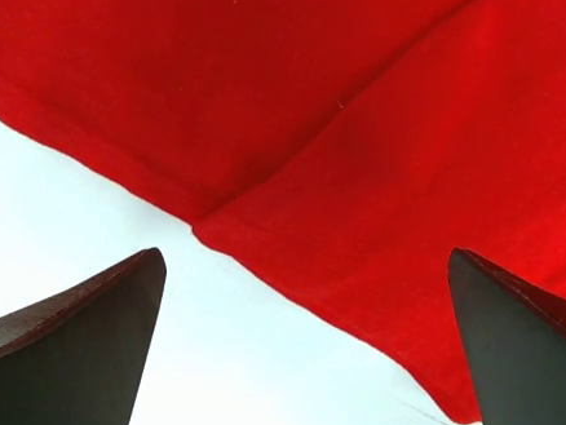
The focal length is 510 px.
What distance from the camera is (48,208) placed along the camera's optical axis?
22.6 cm

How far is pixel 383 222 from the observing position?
18.4 centimetres

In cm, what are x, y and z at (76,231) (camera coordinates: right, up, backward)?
(-9.2, -0.9, -23.2)

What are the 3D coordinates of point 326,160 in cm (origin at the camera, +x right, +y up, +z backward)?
(1.5, 1.8, -17.2)

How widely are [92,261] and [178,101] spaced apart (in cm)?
11.1

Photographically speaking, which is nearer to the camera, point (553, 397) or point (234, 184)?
point (553, 397)

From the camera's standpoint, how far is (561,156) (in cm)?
14.9

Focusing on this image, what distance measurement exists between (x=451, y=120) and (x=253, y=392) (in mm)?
207

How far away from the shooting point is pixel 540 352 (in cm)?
8.9

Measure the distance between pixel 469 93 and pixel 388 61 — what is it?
25 mm

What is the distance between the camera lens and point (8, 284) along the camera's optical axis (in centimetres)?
27.8

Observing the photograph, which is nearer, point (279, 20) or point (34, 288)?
point (279, 20)

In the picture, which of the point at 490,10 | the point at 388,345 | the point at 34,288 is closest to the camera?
the point at 490,10

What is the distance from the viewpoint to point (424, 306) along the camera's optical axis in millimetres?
208

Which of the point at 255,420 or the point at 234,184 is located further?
the point at 255,420

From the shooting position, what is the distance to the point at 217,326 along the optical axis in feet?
0.84

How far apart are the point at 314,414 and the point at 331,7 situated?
23.6 centimetres

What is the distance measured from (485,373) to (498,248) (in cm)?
7.3

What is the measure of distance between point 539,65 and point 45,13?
0.15m

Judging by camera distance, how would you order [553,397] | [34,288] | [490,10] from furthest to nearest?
[34,288] → [490,10] → [553,397]

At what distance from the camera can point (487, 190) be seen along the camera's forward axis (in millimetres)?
164

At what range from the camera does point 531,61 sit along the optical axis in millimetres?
133

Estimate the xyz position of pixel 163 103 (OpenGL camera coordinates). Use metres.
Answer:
(-0.040, 0.037, -0.172)
